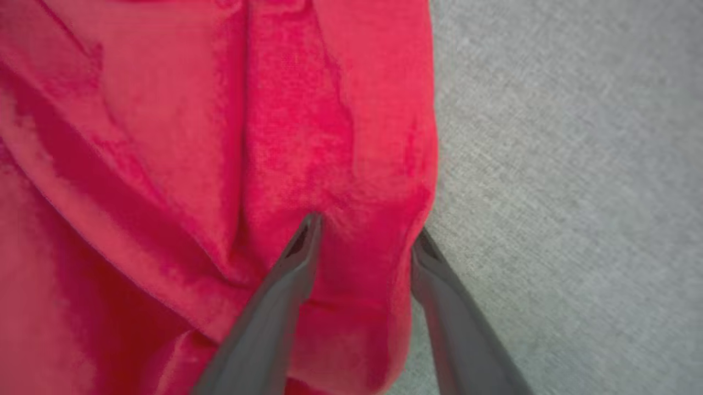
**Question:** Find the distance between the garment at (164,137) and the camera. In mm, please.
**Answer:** Approximately 94 mm

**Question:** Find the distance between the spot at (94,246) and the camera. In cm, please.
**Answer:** Approximately 9.6 cm

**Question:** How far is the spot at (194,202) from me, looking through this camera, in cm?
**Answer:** Approximately 9.4 cm

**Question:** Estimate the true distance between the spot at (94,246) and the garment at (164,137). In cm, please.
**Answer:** Approximately 4.8 cm

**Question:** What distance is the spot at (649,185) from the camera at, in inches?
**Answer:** Approximately 3.7 in

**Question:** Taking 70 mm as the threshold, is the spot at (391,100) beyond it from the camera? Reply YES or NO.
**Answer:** YES

